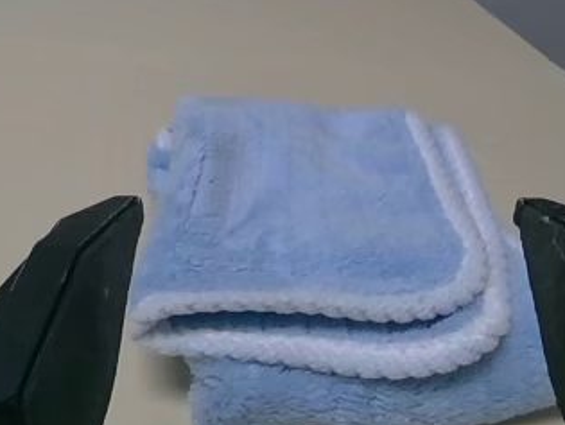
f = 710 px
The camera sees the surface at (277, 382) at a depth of 0.183 metres.
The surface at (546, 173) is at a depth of 0.340 metres.
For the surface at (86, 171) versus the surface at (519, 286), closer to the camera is the surface at (519, 286).
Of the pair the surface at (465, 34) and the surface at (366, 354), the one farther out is the surface at (465, 34).
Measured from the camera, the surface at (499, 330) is 0.185 metres away.
